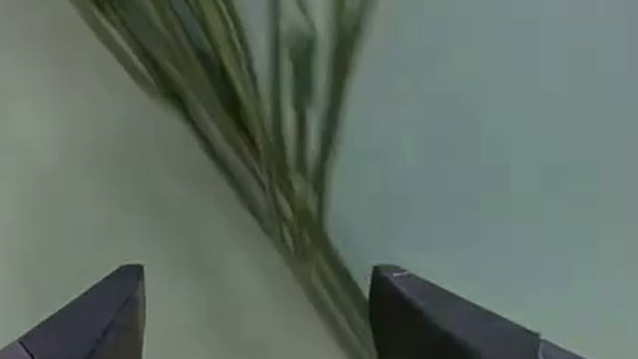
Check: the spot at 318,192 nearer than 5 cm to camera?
no
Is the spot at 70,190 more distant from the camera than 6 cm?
yes
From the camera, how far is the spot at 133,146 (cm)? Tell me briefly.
It's 12.2 cm away.
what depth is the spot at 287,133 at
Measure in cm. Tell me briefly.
Estimated at 12.4 cm.
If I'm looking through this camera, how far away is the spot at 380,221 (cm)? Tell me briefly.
I'd say 12.7 cm.
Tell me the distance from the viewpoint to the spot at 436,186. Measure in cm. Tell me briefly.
Estimated at 12.7 cm.
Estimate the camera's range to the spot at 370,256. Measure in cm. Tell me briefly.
12.9 cm or so.
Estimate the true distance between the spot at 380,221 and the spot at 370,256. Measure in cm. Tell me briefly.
Somewhere around 0.8 cm.
